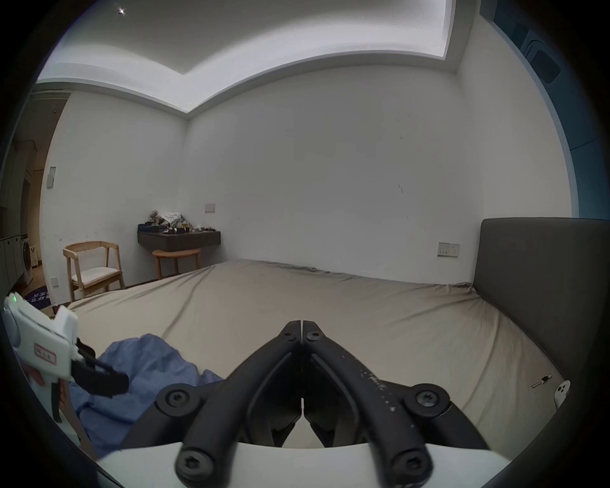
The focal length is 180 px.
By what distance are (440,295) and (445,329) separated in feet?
1.374

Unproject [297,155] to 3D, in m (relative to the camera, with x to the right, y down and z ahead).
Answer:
(-0.065, -0.724, 1.349)

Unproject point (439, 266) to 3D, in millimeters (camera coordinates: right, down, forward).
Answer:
(950, 155, 1045)

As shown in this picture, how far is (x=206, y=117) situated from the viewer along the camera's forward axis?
172.7cm

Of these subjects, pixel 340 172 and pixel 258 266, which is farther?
pixel 258 266

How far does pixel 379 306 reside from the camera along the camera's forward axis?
79.1 cm

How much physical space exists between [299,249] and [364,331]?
915 mm

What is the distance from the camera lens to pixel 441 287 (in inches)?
38.85

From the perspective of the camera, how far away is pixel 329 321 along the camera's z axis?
0.669 m

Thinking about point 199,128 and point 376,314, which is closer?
point 376,314

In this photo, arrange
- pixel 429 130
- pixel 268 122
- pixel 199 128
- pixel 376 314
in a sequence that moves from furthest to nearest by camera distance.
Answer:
pixel 199 128
pixel 268 122
pixel 429 130
pixel 376 314

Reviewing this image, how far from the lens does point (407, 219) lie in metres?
1.108

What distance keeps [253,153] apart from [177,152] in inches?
54.77

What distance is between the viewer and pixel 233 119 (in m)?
1.560

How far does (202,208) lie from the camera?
180.7cm

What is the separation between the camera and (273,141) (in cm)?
141.5

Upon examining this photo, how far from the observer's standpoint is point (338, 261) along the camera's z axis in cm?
131.7

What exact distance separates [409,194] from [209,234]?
1.750 meters

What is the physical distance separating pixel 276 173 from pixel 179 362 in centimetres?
142.7

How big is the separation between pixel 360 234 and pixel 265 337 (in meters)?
0.951

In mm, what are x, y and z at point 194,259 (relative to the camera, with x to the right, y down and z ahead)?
(-982, 136, 1411)

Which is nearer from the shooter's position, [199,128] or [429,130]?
[429,130]

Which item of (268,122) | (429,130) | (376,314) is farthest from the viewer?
(268,122)
